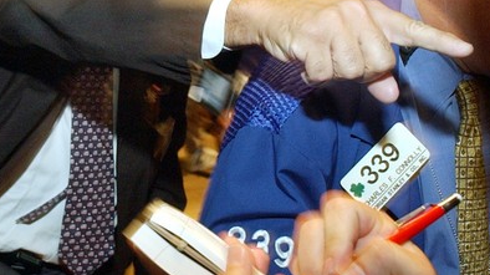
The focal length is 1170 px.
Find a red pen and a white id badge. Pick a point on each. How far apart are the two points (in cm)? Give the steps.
Red pen: pixel (398, 237), depth ≈ 92.3 cm
White id badge: pixel (386, 167), depth ≈ 99.4 cm
Gap in the image plane ≈ 4.9 cm
Depth gap = 99.4 − 92.3 = 7.1 cm
Total distance = √(gap in the image plane² + depth gap²) = √(4.9² + 7.1²) = 8.6 cm
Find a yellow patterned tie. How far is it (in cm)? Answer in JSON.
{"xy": [471, 199], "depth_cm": 107.9}
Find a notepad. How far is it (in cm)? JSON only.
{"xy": [209, 268], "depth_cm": 82.0}
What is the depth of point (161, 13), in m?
1.07
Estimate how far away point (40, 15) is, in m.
1.12
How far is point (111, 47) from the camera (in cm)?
108.7
